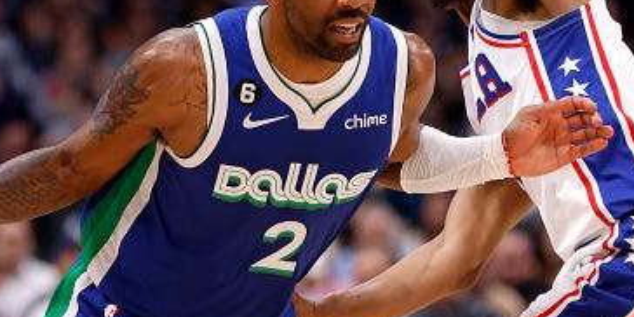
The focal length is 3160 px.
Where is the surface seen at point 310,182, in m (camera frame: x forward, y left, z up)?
(9.17, 0.02, -0.07)

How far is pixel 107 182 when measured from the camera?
30.8 feet

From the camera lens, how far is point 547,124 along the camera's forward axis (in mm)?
8830

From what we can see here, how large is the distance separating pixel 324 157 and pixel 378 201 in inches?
458

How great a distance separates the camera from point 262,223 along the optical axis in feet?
30.0

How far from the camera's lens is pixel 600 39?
922 centimetres

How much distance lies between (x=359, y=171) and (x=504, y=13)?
65 cm

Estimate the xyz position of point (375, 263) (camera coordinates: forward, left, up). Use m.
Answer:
(18.05, -0.33, -0.60)

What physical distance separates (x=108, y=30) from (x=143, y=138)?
15863 mm

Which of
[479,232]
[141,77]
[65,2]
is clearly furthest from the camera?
[65,2]

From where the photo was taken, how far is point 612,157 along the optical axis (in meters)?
9.04

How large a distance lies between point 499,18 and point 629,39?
16546mm

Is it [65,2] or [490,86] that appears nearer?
[490,86]

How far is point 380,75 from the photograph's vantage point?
31.0 ft

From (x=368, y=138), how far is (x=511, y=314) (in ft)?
25.4

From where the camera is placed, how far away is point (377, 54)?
949 centimetres

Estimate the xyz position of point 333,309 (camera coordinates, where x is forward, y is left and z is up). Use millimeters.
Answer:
(10703, -56, -510)

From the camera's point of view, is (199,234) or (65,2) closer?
(199,234)

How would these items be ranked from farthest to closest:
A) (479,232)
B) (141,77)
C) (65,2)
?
(65,2) → (479,232) → (141,77)

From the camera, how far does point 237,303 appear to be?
30.4 feet

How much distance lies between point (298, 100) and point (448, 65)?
15.4 meters

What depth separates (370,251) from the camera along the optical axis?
1830cm
